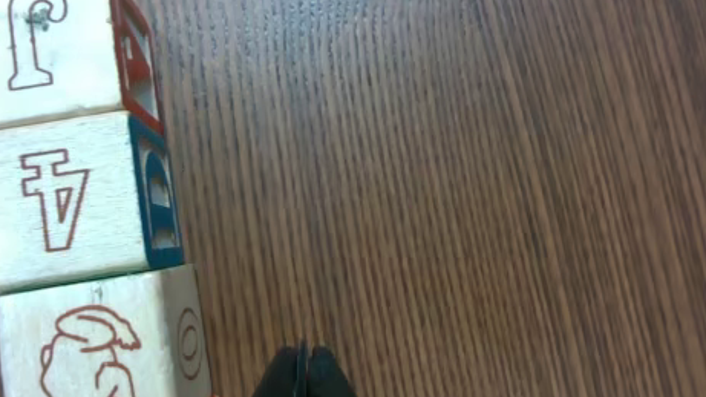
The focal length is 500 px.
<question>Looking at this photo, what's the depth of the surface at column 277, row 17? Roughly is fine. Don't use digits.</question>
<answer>Twelve centimetres.</answer>
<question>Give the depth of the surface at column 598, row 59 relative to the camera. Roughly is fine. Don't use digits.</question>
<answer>Thirteen centimetres.</answer>
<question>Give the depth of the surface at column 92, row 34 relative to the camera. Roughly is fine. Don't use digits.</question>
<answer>Nine centimetres.</answer>
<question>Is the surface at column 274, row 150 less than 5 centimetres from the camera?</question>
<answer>No.</answer>
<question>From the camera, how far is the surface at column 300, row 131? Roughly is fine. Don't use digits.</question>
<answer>Twelve centimetres.</answer>
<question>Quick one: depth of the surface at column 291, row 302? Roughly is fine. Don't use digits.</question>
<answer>Twelve centimetres.</answer>
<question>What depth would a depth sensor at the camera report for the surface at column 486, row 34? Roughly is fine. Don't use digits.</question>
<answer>Thirteen centimetres.</answer>
